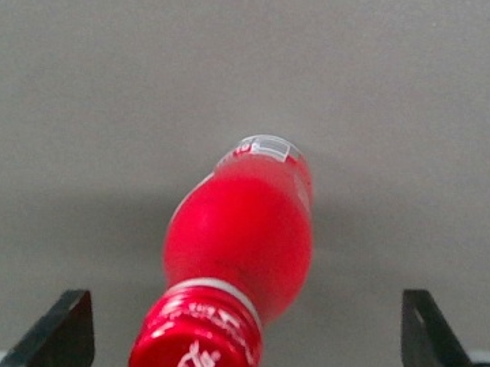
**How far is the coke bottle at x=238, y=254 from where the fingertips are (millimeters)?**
28

